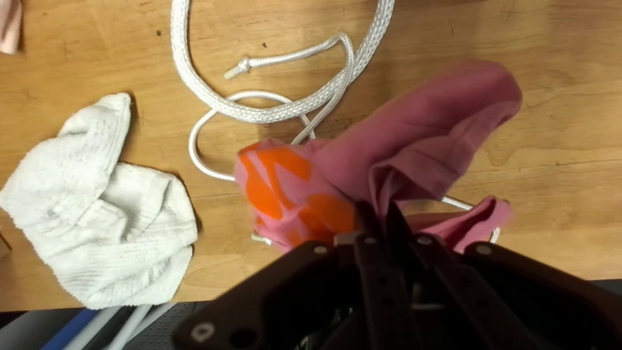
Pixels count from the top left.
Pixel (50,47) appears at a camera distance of 324 mm.
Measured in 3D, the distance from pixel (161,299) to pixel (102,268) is 93 mm.
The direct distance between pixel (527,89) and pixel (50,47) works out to 427 mm.
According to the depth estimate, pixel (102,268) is 373 mm from the camera.
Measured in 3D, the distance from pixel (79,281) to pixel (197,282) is 125 mm.
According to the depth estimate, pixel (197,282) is 445 mm from the camera.
